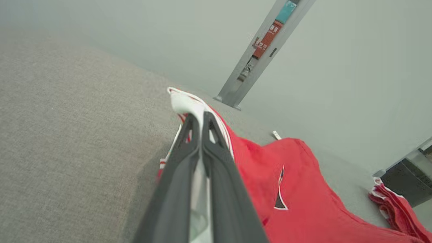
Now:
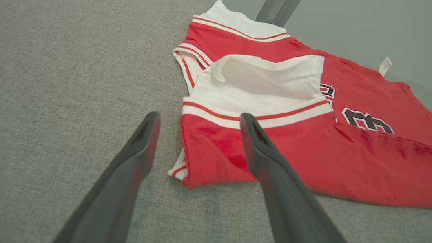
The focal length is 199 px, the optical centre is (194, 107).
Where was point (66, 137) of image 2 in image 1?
[52, 184]
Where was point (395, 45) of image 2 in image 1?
[330, 123]
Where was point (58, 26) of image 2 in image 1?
[57, 95]
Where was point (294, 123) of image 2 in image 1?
hidden
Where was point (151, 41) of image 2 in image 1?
[127, 113]
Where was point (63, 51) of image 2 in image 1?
[58, 115]
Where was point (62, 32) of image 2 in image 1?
[59, 100]
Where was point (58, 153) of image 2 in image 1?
[43, 196]
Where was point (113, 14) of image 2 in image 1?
[101, 88]
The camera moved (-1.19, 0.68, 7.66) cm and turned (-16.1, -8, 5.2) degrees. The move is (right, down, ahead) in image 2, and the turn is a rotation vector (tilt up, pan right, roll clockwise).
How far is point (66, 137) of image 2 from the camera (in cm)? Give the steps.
In image 1: (52, 184)
Lens distortion: too large to triangulate
Depth ≈ 14.2 cm
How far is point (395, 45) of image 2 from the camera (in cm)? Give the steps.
In image 1: (330, 123)
Lens distortion: too large to triangulate
Depth ≈ 66.0 cm
